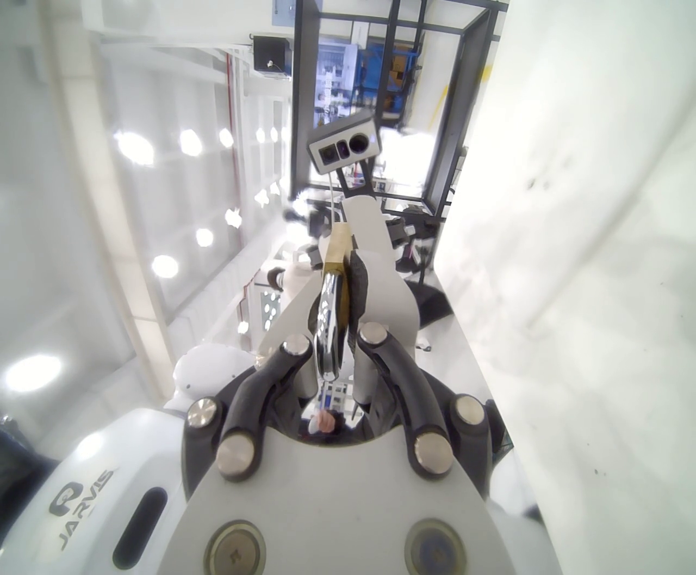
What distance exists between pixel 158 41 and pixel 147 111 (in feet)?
2.34

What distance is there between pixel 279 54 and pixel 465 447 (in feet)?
9.74

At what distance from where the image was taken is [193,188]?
3571mm

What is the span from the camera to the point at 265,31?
220.8cm

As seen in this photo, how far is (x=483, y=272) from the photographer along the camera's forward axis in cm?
35.3

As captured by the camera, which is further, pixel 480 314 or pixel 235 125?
pixel 235 125

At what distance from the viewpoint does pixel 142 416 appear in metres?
0.33

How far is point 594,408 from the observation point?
0.571 ft

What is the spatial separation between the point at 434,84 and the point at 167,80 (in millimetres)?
2958

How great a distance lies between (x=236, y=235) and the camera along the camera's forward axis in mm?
4852

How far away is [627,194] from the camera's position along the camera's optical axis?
0.553ft

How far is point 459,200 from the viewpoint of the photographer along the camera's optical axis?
1.530 feet

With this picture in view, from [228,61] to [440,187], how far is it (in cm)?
403.4

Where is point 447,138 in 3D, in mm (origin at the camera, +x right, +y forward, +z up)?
(431, 1119, 590)

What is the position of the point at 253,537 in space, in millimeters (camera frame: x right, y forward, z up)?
(-19, 49, -52)

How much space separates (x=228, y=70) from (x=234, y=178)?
1538 mm

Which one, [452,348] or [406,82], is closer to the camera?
[452,348]

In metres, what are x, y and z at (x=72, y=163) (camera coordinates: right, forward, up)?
(-2.487, 2.153, 1.001)

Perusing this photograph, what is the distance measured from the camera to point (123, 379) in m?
3.23

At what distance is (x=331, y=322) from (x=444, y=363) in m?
2.18

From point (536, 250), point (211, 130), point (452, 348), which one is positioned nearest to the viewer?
point (536, 250)

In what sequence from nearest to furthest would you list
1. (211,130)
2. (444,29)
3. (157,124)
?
(444,29), (157,124), (211,130)

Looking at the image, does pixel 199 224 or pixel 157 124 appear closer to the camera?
pixel 157 124
